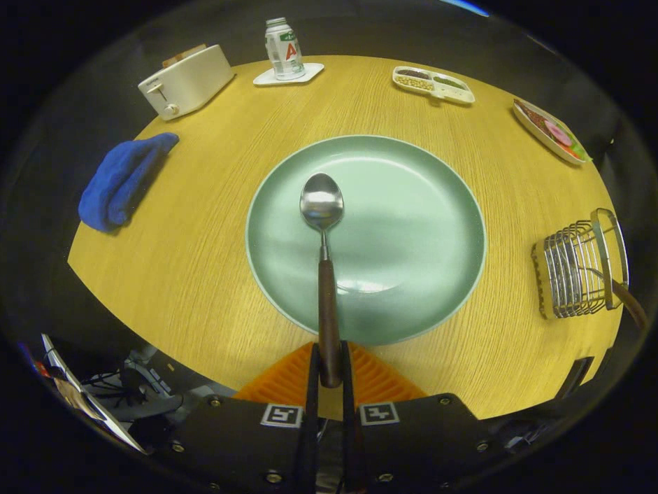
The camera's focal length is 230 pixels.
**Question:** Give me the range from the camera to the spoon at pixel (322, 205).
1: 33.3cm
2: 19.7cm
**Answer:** 2: 19.7cm

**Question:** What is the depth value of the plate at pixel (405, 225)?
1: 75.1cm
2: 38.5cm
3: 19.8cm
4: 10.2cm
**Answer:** 3: 19.8cm

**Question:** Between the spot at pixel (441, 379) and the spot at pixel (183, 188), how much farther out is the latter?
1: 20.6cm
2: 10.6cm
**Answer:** 2: 10.6cm

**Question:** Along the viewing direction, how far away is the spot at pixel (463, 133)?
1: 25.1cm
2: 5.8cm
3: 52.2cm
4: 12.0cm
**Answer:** 1: 25.1cm

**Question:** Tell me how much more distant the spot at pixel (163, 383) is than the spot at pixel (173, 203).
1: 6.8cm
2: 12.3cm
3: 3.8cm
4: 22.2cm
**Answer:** 4: 22.2cm

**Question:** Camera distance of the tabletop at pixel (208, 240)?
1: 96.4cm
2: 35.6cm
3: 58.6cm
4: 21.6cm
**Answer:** 4: 21.6cm

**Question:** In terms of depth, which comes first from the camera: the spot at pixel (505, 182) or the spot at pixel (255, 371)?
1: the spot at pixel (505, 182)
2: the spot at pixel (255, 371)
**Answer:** 2: the spot at pixel (255, 371)

